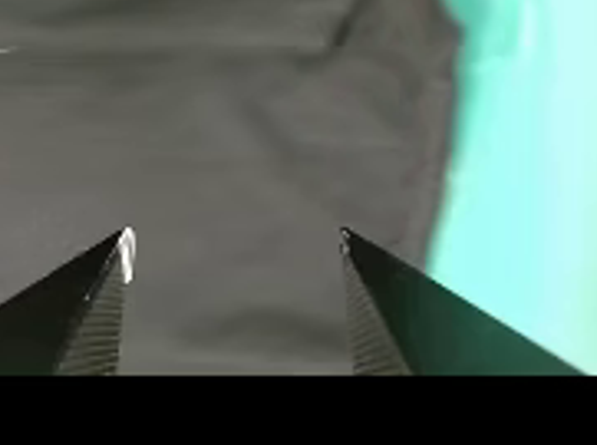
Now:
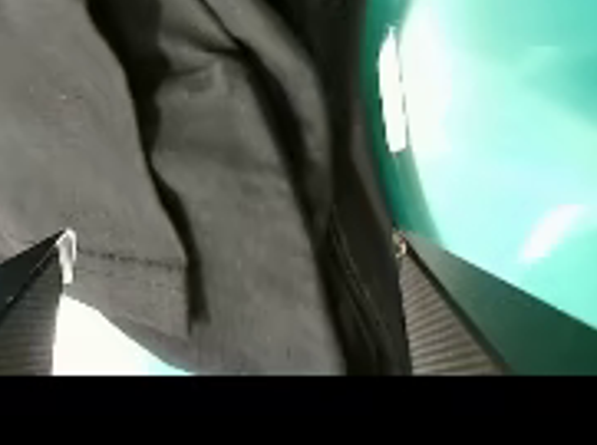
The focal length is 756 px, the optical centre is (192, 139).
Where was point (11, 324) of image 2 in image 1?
on the gripper
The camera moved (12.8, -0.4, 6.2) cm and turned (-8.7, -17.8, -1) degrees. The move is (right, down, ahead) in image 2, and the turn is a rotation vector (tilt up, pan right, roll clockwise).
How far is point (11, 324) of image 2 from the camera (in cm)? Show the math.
Match in image 1: it moves with the camera, so can't triangulate
Depth by eye ≈ 13.5 cm
